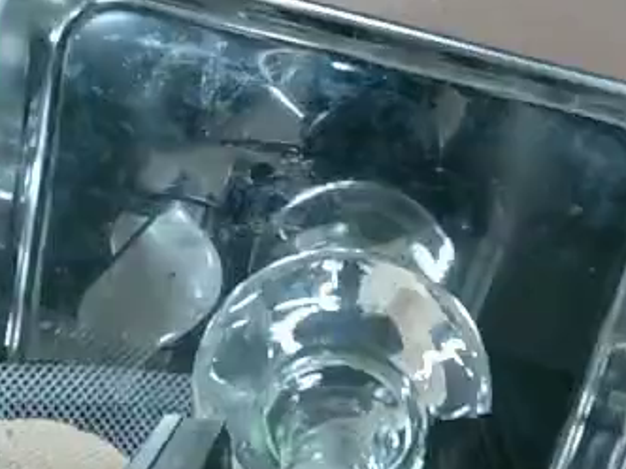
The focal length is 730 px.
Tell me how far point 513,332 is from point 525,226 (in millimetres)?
35

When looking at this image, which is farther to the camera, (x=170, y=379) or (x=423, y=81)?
(x=170, y=379)

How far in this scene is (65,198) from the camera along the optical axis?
0.743 ft

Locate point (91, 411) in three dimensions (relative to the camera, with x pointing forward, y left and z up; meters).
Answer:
(0.236, 0.069, -0.055)

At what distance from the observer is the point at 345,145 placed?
21.5cm

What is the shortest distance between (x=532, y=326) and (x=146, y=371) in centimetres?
12.3

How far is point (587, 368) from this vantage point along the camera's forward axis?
0.741 feet

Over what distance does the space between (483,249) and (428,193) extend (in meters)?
0.024

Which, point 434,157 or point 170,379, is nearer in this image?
point 434,157

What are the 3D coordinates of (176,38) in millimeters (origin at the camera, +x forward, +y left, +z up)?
(210, 39, 56)

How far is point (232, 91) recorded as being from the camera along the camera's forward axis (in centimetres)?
21.3

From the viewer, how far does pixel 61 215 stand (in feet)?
0.748

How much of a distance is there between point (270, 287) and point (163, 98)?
2.74 inches

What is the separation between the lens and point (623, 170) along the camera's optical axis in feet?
0.679

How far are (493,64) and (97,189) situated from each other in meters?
0.122

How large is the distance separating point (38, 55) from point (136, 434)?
12.0 centimetres

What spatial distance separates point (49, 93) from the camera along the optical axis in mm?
217

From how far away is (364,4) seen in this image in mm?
205

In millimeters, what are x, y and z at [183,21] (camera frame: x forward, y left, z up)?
(208, 36, 60)

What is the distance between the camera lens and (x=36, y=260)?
23.2cm
